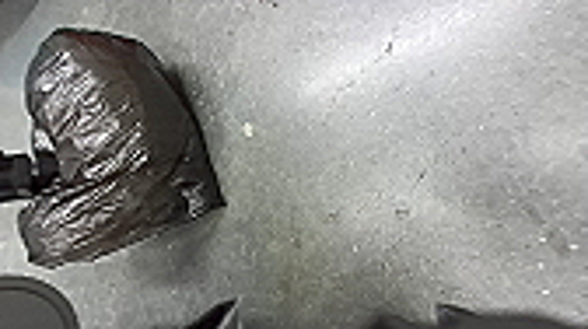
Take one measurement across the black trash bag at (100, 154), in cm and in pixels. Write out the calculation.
Actual size ≈ 29.0 cm
Endpoints: (59, 30), (130, 242)
Size in pixels = √((130 − 59)² + (242 − 30)²) = 224 px
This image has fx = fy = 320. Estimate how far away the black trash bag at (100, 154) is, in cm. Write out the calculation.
Depth = focal length × actual size ÷ size in pixels = 320 × 29.0 ÷ 224 = 41.4 cm
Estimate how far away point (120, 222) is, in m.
0.399
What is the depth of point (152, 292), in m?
0.584
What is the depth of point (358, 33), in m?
0.367
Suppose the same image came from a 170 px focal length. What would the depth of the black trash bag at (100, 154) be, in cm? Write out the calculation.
Depth = focal length × actual size ÷ size in pixels = 170 × 29.0 ÷ 224 = 22.0 cm
